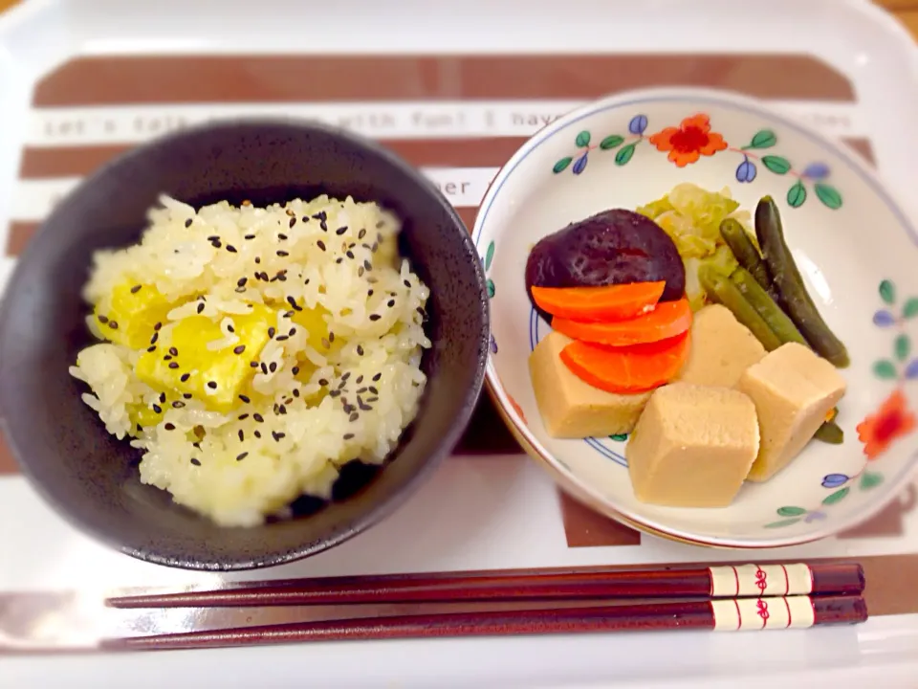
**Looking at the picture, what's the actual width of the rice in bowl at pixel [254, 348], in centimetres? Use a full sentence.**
The rice in bowl at pixel [254, 348] is roughly 9.4 cm across.

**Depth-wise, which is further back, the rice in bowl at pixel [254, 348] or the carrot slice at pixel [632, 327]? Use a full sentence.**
In terms of distance to the camera, between the rice in bowl at pixel [254, 348] and the carrot slice at pixel [632, 327] the larger belongs to the carrot slice.

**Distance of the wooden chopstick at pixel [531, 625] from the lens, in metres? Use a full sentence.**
In camera coordinates, the wooden chopstick at pixel [531, 625] has a depth of 0.264 m.

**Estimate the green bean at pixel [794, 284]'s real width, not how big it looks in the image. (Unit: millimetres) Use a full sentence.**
The true width of the green bean at pixel [794, 284] is 8 mm.

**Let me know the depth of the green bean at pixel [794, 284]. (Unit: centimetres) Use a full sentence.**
The green bean at pixel [794, 284] appears at a camera distance of 31.1 cm.

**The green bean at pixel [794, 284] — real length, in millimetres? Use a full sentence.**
The longest side of the green bean at pixel [794, 284] is approximately 59 mm.

